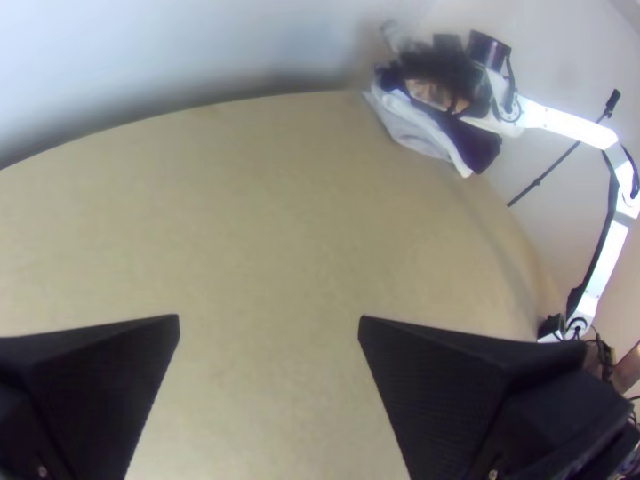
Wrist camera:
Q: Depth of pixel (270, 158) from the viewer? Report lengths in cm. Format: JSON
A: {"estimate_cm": 38}
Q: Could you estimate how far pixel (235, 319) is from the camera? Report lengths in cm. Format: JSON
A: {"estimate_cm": 26}
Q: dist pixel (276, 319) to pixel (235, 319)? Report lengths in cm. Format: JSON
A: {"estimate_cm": 4}
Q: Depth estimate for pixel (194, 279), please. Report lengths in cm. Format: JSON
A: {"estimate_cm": 26}
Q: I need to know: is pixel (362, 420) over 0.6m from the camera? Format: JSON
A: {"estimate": false}
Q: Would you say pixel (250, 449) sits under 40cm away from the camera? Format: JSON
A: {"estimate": true}
